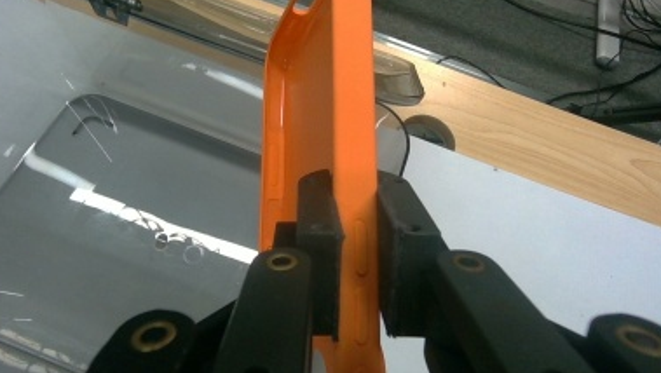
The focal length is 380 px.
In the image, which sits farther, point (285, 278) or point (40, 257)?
point (40, 257)

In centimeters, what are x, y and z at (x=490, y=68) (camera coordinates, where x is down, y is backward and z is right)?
(-38.6, -125.9, 52.5)

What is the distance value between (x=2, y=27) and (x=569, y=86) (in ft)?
4.812

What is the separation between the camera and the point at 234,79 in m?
0.294

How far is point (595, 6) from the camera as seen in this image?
57.75 inches

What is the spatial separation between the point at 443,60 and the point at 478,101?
97.3 cm

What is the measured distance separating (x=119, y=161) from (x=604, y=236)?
0.356m

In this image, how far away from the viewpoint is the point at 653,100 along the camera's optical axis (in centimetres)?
132.6

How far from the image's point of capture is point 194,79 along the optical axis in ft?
0.947

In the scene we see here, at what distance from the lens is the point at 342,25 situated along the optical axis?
4.07 inches

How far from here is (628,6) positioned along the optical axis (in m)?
1.480

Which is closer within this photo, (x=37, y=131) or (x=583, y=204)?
(x=37, y=131)

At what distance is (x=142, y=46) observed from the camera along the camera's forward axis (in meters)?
0.294

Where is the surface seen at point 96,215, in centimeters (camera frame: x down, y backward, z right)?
(1.9, -23.8, -15.1)

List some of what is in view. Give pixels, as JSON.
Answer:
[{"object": "orange phone case", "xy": [321, 107]}]

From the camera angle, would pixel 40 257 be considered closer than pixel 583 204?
Yes

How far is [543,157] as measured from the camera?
0.337m

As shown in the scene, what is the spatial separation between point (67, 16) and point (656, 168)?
1.721 feet
